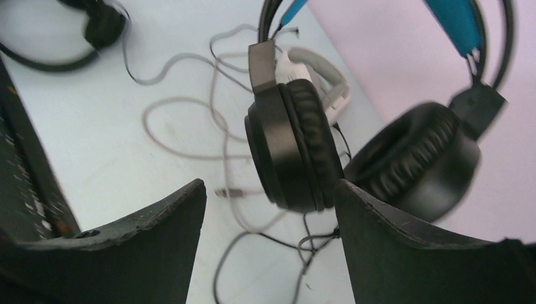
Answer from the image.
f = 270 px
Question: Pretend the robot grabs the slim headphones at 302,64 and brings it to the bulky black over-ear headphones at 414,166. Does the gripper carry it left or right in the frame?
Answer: Right

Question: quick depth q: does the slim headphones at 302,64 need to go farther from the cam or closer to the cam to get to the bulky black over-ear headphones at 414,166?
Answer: Closer

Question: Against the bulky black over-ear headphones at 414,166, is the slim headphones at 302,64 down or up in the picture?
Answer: Up

